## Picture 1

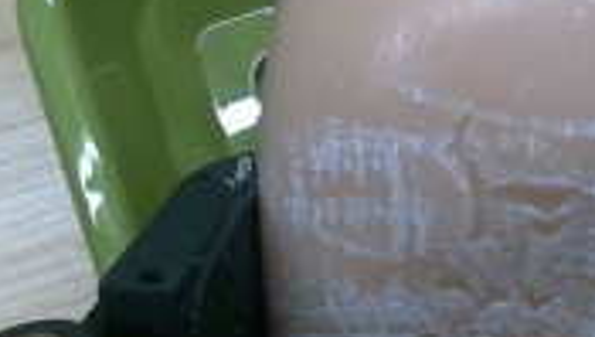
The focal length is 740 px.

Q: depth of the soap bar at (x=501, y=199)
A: 6.6 centimetres
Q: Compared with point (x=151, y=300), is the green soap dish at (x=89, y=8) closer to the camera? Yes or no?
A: No
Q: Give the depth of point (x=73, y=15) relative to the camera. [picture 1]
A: 10.1 centimetres
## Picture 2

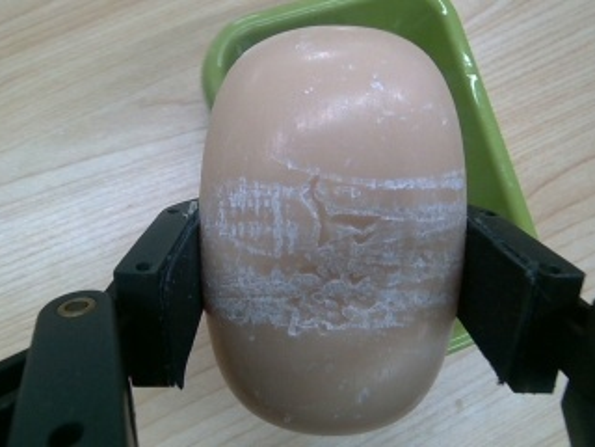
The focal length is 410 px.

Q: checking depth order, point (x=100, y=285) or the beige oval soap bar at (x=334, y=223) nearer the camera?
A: The beige oval soap bar at (x=334, y=223)
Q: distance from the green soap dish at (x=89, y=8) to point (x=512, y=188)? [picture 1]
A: 6.5 centimetres
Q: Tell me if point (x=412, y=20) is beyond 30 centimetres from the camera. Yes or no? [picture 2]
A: No
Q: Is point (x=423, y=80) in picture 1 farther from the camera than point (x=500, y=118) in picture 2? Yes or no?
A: No
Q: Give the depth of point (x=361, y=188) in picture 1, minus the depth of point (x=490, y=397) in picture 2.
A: -10.4 centimetres
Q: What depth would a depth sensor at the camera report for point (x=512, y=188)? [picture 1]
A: 6.6 centimetres
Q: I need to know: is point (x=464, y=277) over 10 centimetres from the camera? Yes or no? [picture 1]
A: No
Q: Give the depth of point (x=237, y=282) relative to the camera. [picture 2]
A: 7.3 centimetres
